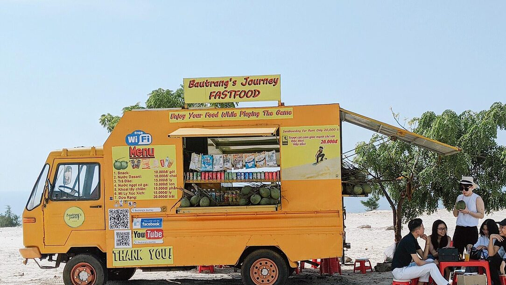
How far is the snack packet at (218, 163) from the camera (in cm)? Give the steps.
Edge pixels: (217, 154), (218, 171)
Physical size: about 27.6 cm
Size in pixels = sqrt((218 - 217)^2 + (171 - 154)^2) = 17 px
Focal length: about 560 px
Distance = focal length * physical size / size in pixels = 560 * 27.6 / 17 = 909.2 cm
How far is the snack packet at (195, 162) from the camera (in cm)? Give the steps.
Edge pixels: (197, 154), (194, 170)
Physical size: about 28.0 cm
Size in pixels = sqrt((197 - 194)^2 + (170 - 154)^2) = 16 px
Distance = focal length * physical size / size in pixels = 560 * 28.0 / 16 = 980.0 cm
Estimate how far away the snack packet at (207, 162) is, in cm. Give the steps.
Edge pixels: (206, 154), (206, 171)
Physical size: about 28.2 cm
Size in pixels = 171 - 154 = 17 px
Distance = focal length * physical size / size in pixels = 560 * 28.2 / 17 = 928.9 cm
